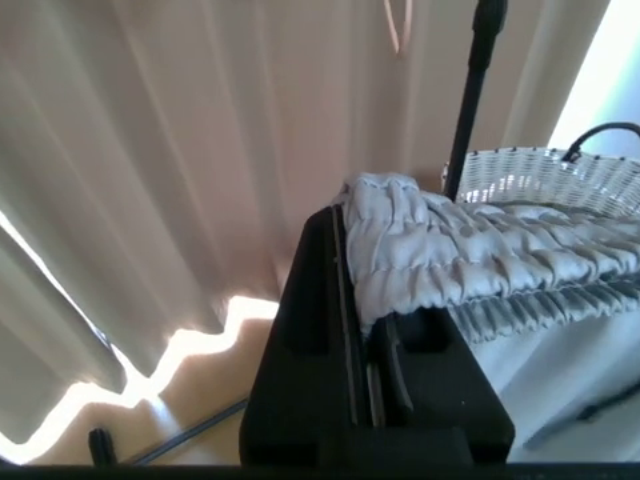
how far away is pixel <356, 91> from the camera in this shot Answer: 862 mm.
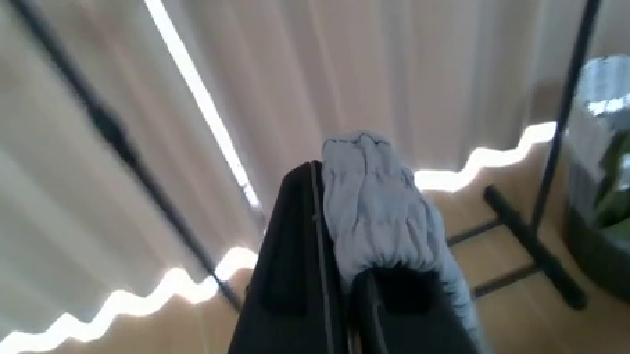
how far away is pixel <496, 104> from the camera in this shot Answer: 1232 mm.
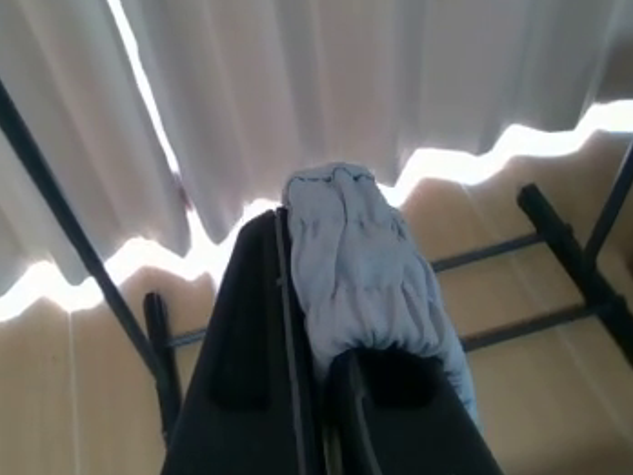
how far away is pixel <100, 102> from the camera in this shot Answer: 876 mm.
